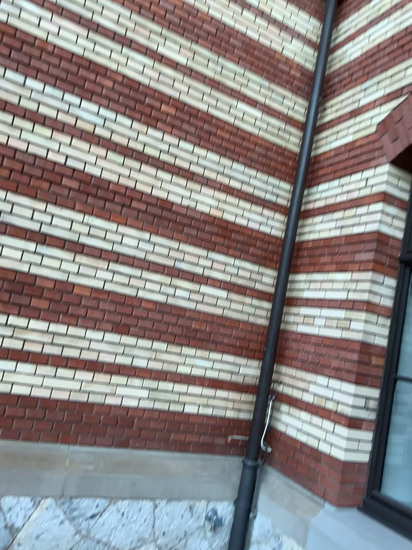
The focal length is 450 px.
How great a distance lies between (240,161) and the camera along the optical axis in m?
3.82

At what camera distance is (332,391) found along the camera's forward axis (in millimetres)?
3160

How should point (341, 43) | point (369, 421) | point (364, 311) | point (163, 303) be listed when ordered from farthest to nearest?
point (341, 43) > point (163, 303) > point (364, 311) > point (369, 421)

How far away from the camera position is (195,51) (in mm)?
3662

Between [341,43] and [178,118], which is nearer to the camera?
[178,118]

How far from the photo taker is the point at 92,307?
3.19 meters

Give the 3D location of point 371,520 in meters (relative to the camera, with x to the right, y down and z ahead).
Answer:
(1.05, 1.58, 2.86)

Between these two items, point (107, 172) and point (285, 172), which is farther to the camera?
point (285, 172)

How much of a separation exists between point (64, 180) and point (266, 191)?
1688mm

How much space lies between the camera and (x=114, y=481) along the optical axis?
313 centimetres

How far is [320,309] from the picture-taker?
137 inches

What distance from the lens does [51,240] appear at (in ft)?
10.1

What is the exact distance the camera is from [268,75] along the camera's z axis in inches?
156

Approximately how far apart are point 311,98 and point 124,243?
7.20 feet

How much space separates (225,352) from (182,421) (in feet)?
2.06

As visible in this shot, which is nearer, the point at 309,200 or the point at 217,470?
the point at 217,470

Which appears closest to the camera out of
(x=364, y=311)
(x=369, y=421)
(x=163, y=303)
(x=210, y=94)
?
(x=369, y=421)

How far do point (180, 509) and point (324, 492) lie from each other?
1.06m

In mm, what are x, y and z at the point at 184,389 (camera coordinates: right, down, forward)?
(-160, 923, 3498)

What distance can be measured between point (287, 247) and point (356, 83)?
1.45 meters

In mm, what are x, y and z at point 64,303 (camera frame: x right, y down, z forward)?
(-966, 232, 3107)

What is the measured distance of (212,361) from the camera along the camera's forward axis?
11.9ft

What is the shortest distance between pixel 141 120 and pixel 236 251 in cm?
126
